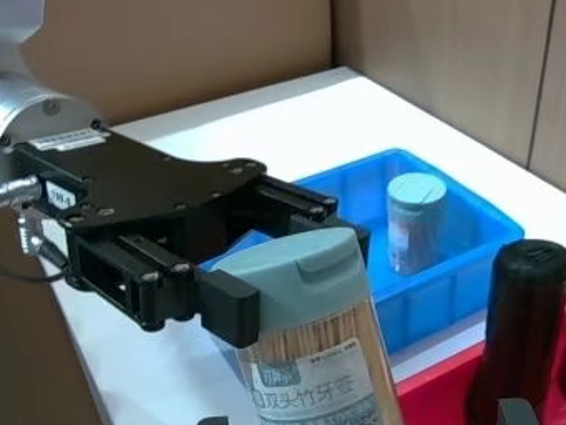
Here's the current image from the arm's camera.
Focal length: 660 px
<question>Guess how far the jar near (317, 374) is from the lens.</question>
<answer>7.8 inches.</answer>
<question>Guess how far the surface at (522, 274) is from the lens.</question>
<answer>12.9 inches.</answer>
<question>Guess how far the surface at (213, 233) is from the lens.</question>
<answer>10.0 inches.</answer>
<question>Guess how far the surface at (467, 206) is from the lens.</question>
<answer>21.9 inches.</answer>
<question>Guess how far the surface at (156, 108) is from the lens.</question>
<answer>35.2 inches.</answer>
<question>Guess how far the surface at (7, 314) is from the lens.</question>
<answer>35.6 inches.</answer>
